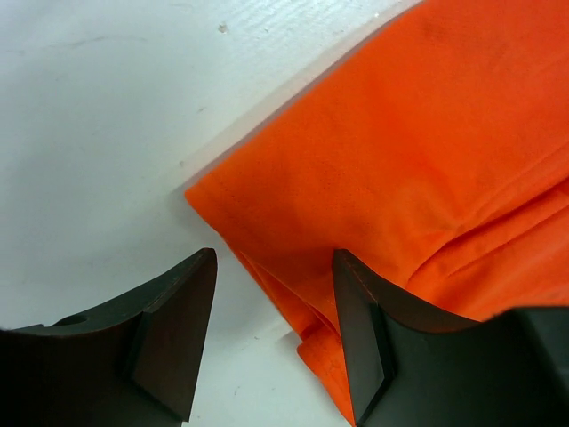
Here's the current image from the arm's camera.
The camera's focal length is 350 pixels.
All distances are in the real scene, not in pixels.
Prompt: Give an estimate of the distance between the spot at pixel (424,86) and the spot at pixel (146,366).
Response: approx. 0.143 metres

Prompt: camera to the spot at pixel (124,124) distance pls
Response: approx. 0.134 metres

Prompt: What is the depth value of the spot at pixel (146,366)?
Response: approx. 0.078 metres

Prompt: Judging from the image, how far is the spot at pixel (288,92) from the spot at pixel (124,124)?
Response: approx. 0.066 metres

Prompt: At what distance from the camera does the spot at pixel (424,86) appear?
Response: approx. 0.145 metres

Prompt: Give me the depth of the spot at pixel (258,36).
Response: approx. 0.130 metres

